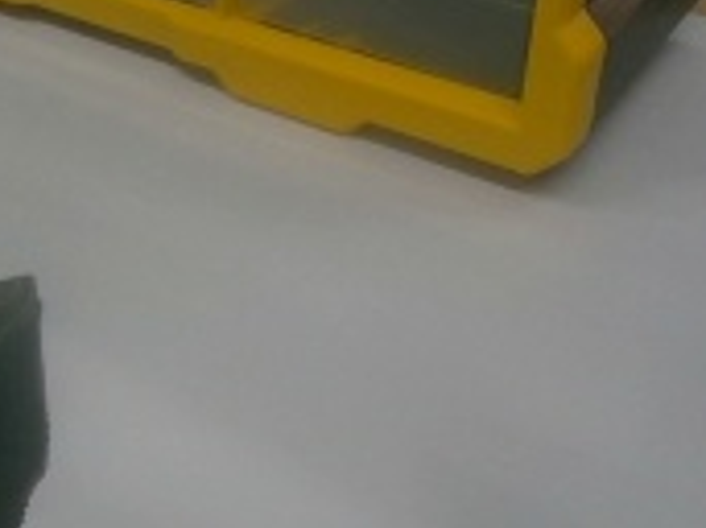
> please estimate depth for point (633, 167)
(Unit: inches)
About 11.7 in.
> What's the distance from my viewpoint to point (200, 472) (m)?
About 0.199 m.
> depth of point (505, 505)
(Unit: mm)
About 194 mm.
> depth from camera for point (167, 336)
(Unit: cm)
About 23.2 cm.
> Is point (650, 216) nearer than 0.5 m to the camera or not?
Yes.
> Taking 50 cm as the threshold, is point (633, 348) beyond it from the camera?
No.
